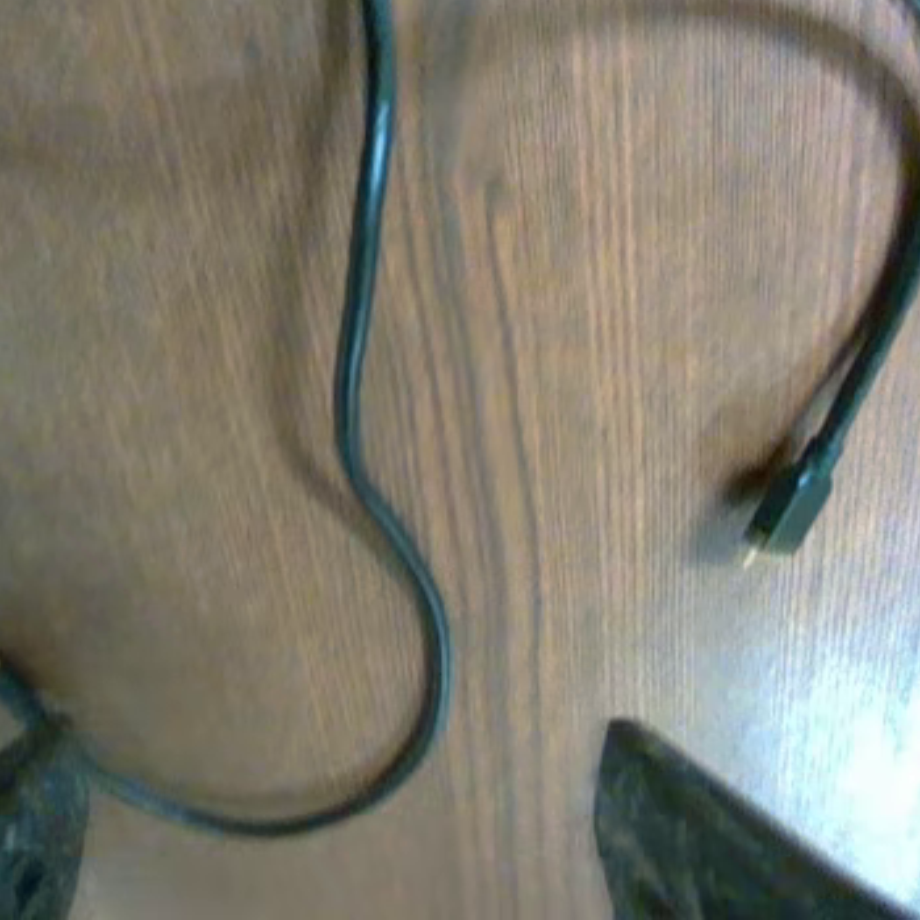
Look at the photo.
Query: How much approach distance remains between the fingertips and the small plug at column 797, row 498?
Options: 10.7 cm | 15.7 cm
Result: 10.7 cm
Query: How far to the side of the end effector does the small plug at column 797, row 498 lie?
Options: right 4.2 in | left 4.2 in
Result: right 4.2 in
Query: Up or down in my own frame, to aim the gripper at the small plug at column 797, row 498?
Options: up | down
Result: down
